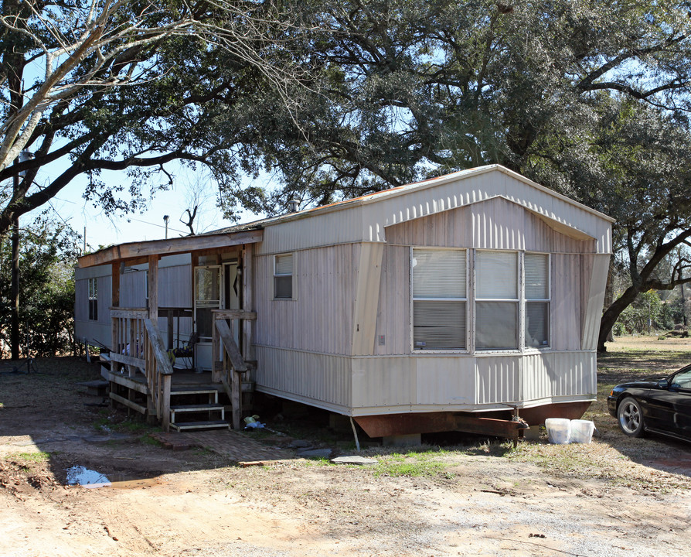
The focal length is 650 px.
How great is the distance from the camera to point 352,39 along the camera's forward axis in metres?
17.6

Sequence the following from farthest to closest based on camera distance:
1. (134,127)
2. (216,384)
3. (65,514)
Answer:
(134,127) > (216,384) > (65,514)

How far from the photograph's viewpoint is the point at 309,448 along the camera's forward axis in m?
8.84

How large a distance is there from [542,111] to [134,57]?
434 inches

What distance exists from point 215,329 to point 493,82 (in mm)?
9647

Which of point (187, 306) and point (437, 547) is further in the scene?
point (187, 306)

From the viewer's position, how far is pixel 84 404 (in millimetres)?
12680

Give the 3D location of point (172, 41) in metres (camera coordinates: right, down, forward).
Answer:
(-4.65, -6.38, 17.58)

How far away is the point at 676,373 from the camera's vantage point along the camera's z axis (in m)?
9.56

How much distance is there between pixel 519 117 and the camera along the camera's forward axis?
15477mm

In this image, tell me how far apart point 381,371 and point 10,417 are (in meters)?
6.79

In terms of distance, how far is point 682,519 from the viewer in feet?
19.7

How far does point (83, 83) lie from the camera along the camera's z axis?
9312mm

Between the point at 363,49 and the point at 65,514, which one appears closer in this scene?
the point at 65,514

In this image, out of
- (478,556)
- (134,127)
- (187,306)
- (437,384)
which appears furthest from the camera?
(134,127)

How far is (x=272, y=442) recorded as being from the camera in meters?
9.18

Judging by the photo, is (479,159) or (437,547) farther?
(479,159)

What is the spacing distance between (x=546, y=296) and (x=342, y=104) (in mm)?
8498

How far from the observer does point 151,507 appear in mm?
6219

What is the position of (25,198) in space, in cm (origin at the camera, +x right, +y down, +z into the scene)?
(-994, -248, 2023)

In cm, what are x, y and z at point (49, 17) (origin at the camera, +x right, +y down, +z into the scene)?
(-621, -548, 1370)

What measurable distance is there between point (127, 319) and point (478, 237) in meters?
6.53

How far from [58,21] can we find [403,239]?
906cm
